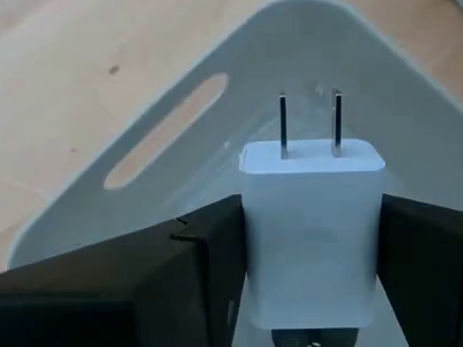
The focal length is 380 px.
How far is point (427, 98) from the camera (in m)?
0.200
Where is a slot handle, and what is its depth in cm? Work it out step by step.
Position in the image: (164, 130)
Endpoints: (107, 189), (226, 74)
Size in the image = √((226 - 107)² + (189 - 74)²) = 165 px
Actual size ≈ 8.6 cm
Depth = focal length · actual size / size in the image = 380 · 8.6 / 165 = 19.8 cm
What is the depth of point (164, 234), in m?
0.066
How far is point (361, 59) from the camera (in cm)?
20.3
